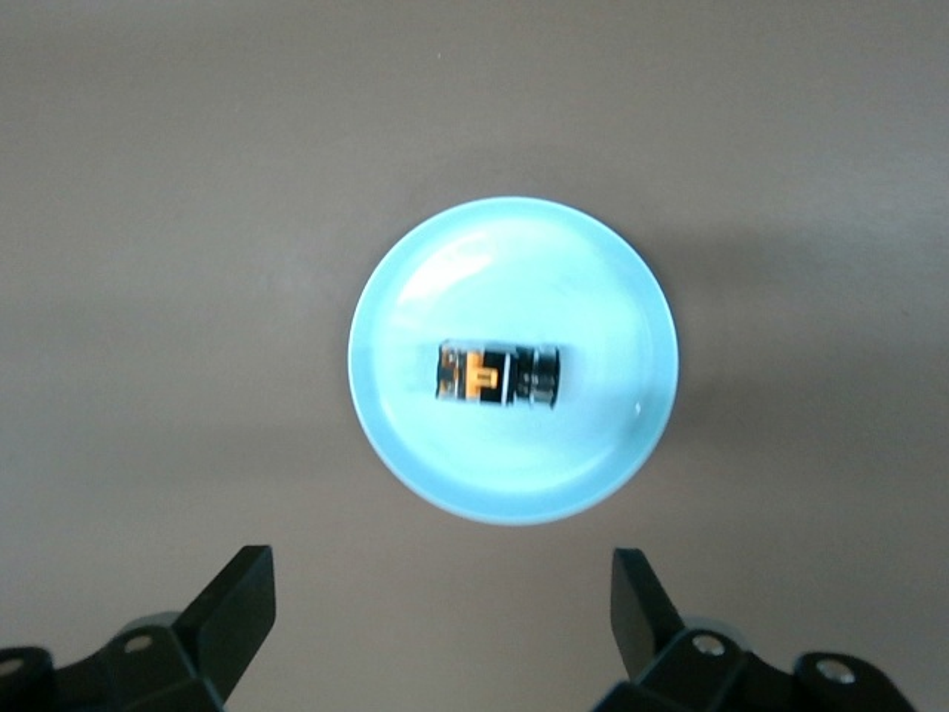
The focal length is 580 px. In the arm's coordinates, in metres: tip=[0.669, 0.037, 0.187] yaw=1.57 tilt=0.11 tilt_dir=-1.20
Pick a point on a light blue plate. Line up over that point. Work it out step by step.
Light blue plate: at (512, 270)
Spot straight below the gripper: (494, 427)
Offset right in the picture ≈ 0.012 m
Offset up in the picture ≈ 0.091 m
Picture right, in the arm's axes = (cos(yaw), sin(yaw)) = (cos(1.57), sin(1.57)) = (0.001, 1.000)
Picture up, in the arm's axes = (-sin(yaw), cos(yaw)) = (-1.000, 0.001)
Move = offset right · picture right + offset up · picture up = 0.012 · (0.001, 1.000) + 0.091 · (-1.000, 0.001) = (-0.091, 0.012) m
New position = tip + move = (0.669, 0.037) + (-0.091, 0.012) = (0.578, 0.049) m
Length of the move = √((-0.091)² + 0.012²) = 0.092 m
Lined up before moving (within 0.02 m)? 0.092 ≥ 0.02, so no
